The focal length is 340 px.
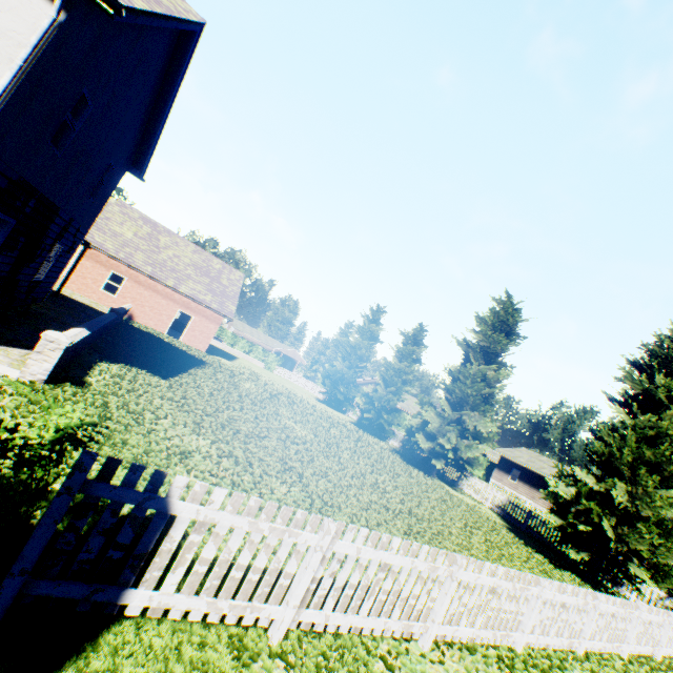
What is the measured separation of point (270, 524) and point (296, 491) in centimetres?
483

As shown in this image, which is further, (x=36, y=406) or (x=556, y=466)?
(x=556, y=466)

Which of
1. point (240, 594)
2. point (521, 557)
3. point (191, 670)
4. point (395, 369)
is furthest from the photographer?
point (395, 369)

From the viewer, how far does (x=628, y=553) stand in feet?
44.3

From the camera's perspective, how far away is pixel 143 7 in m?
7.03

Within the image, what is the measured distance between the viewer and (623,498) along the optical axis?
13508 mm

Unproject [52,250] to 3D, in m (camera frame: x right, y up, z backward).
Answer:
(-9.95, 3.00, -11.77)

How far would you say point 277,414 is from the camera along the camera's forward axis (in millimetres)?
15555

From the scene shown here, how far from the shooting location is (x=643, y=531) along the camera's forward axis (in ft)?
41.5

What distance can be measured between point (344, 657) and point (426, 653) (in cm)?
157

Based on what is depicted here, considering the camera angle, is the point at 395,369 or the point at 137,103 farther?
the point at 395,369

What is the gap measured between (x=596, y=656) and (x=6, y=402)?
12.5 metres

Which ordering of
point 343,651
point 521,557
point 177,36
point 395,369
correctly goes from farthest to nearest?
point 395,369, point 521,557, point 177,36, point 343,651

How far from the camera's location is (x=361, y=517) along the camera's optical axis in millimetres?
8195

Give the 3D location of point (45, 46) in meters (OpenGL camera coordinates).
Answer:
(-5.14, 5.12, -5.95)

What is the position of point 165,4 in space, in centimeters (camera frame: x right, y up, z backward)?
(-446, 865, -877)

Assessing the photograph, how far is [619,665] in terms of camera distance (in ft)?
24.3

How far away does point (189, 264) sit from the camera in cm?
2792

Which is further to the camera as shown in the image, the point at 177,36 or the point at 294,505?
the point at 177,36

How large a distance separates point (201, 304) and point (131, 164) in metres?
12.0

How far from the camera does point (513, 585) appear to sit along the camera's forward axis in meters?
5.55

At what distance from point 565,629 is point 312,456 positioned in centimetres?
747

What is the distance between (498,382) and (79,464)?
23.5 meters
